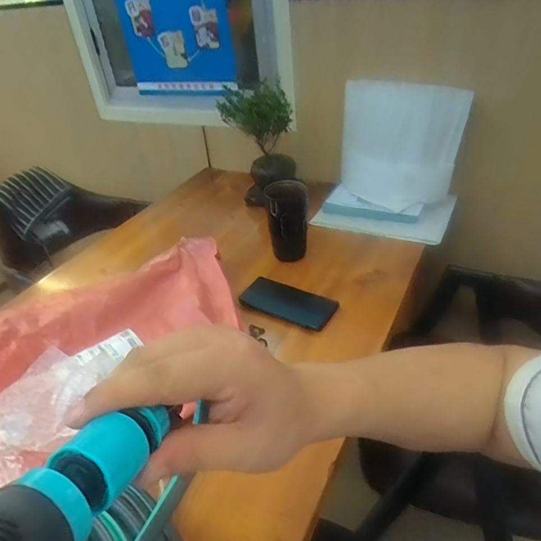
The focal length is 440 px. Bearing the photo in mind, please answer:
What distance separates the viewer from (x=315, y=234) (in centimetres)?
90.2

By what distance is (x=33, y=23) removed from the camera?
1400 millimetres

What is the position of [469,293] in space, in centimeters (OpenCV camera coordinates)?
(49.2, 5.8, 107.8)

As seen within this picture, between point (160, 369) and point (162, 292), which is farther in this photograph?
point (162, 292)

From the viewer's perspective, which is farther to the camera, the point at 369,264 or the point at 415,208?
the point at 415,208

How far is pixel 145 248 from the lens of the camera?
5.182 feet

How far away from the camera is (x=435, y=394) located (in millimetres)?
354

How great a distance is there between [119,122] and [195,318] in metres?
1.02

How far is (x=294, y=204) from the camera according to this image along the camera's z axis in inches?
35.06

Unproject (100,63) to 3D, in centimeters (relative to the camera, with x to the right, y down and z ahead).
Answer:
(-51.5, -62.9, 132.1)

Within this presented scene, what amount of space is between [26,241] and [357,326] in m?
1.12

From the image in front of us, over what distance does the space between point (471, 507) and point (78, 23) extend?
156.1 cm

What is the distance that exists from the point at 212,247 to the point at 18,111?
1372 millimetres

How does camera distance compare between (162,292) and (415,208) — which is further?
(415,208)

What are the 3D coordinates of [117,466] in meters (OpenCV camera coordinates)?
(-0.066, 0.085, 0.188)

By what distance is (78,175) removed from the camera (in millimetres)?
1783

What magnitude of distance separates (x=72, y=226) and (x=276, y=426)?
1.38 m

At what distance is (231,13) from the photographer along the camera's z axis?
104.9 cm

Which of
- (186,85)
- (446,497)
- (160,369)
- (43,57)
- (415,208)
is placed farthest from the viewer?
(43,57)

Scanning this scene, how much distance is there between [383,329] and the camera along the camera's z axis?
73.3 cm

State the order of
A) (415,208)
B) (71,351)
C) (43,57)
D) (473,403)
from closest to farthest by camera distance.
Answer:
(473,403) → (71,351) → (415,208) → (43,57)

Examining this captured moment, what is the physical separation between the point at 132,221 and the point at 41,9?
70.3cm

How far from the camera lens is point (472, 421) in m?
0.36
